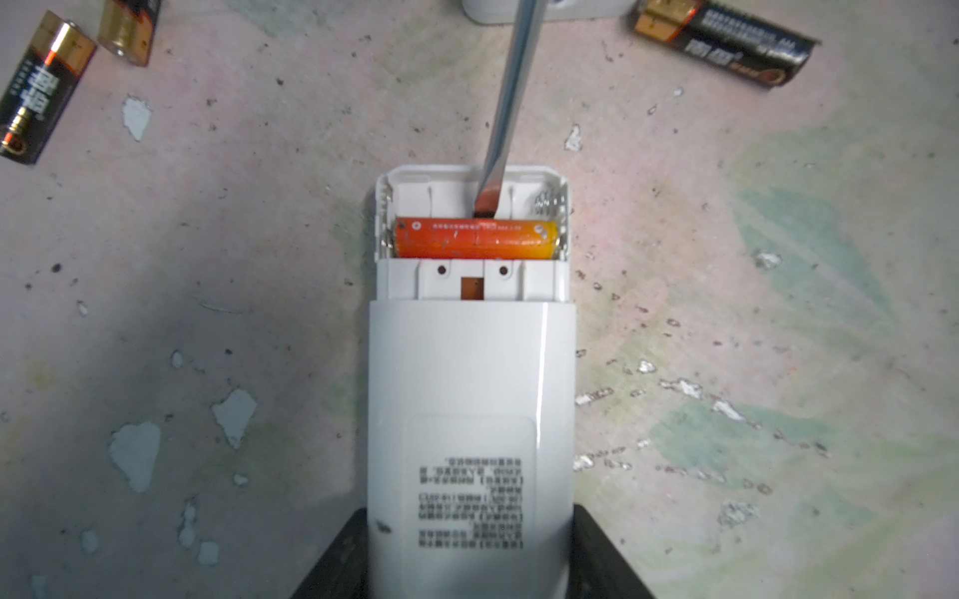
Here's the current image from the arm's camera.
Measure how far the small white remote control seen at <469, 388> is from the gripper's fingertips. Use cm. Answer: 3.9 centimetres.
